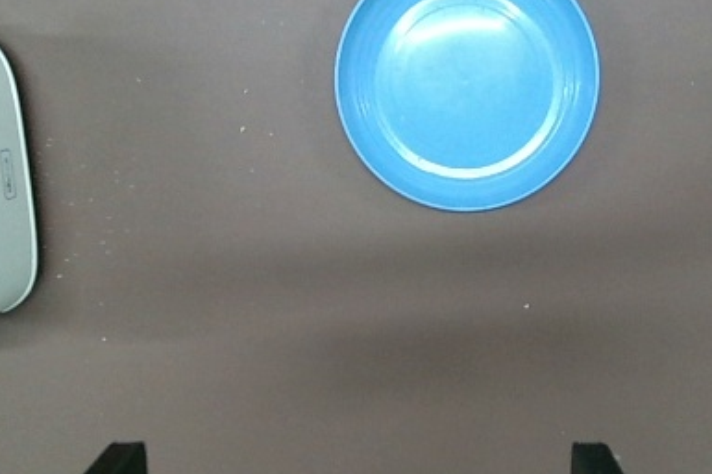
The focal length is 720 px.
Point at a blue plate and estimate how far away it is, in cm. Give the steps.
Location: (468, 56)
Endpoints: (335, 77), (598, 77)
Size in pixels = 598 - 335 = 263 px
True size ~ 19.8 cm
Distance = focal length * true size / size in pixels = 720 * 19.8 / 263 = 54.2 cm
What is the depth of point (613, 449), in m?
0.602
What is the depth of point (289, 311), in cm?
59.1
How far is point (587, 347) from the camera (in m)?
0.590
